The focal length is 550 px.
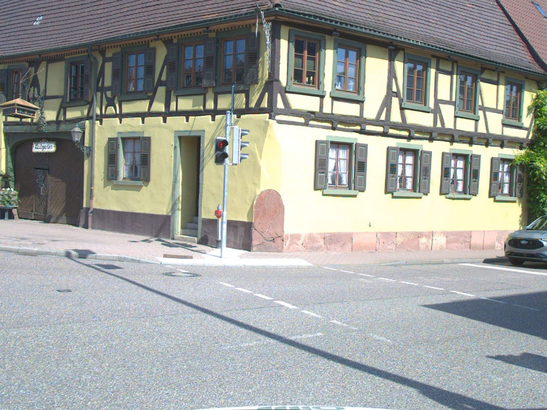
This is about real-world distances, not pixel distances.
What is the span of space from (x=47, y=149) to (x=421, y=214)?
1399 cm

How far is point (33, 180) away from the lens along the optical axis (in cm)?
2319

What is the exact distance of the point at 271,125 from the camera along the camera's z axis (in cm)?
1543

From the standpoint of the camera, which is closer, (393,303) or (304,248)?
(393,303)

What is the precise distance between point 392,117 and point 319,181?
10.7 feet

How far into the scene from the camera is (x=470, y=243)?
64.7 feet

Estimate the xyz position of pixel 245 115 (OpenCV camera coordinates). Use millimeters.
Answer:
(-813, -2456, 15907)

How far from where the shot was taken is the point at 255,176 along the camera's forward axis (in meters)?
15.7

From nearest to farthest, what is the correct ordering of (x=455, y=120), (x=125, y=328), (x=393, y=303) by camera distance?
(x=125, y=328) → (x=393, y=303) → (x=455, y=120)

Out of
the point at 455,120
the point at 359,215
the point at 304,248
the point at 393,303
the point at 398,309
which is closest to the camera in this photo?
the point at 398,309

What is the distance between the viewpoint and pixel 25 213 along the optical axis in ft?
77.4

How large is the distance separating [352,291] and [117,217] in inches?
445

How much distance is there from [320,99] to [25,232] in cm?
975

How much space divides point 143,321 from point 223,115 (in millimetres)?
10502

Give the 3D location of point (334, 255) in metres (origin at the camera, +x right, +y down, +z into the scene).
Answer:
(1.78, 1.38, 16.00)

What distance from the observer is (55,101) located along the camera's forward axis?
812 inches

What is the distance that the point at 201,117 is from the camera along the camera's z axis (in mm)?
16762

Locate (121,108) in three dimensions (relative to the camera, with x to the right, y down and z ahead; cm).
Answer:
(-554, -335, 2003)

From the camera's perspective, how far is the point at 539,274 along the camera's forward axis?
46.9 ft

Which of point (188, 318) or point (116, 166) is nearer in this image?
point (188, 318)

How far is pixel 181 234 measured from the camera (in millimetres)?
17395

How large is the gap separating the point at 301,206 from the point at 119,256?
5.44 metres

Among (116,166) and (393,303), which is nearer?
(393,303)
